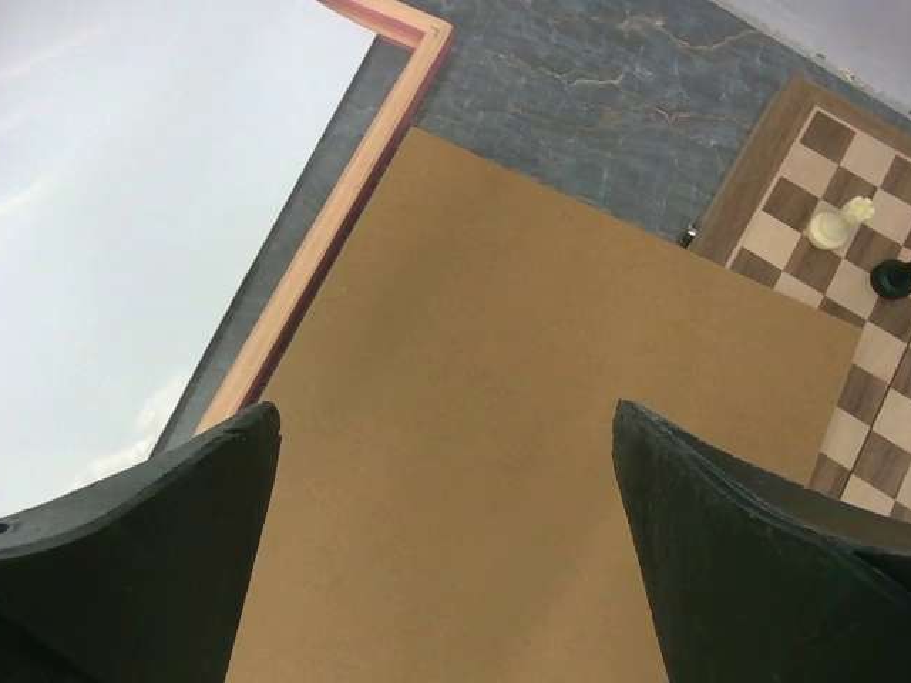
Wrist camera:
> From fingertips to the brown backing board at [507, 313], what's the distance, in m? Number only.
0.22
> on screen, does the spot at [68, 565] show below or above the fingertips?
below
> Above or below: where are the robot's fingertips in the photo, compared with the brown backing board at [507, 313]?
below
